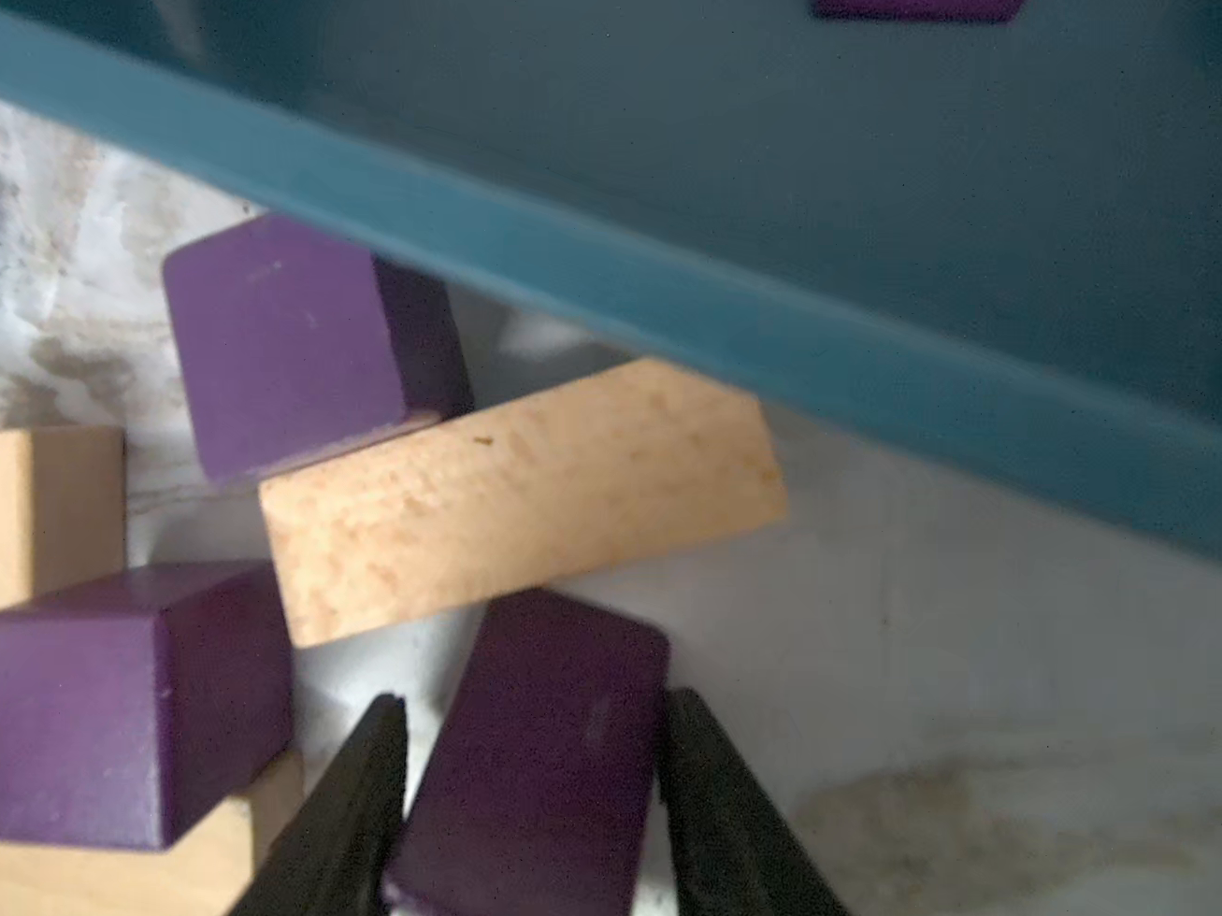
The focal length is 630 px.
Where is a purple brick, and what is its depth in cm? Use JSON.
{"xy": [521, 841], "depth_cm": 7.7}
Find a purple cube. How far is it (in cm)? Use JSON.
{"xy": [140, 669], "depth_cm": 8.2}
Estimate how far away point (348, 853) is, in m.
0.068
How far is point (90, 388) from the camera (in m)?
0.120
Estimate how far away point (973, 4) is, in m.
0.090
